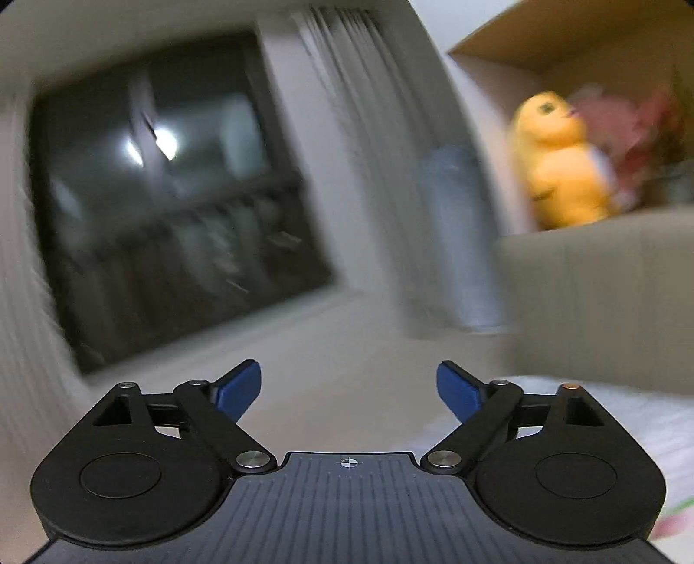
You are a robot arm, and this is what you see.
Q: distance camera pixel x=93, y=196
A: Close to 40.4 inches.
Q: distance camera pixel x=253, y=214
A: Close to 52.1 inches.
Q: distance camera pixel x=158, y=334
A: Close to 44.5 inches.
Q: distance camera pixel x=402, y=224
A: Close to 60.1 inches.
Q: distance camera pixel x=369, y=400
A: Close to 34.4 inches.
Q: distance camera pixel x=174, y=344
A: Close to 45.3 inches.
